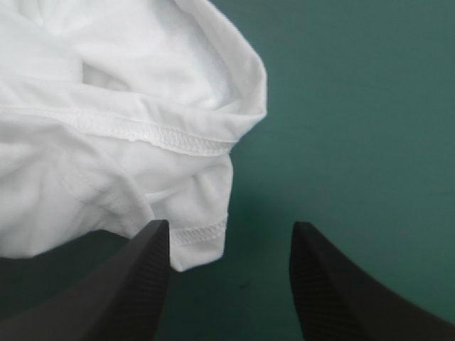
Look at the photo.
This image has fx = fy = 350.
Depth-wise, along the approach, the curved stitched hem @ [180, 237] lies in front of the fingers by 3 centimeters.
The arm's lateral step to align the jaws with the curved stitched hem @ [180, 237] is 2 centimeters left.
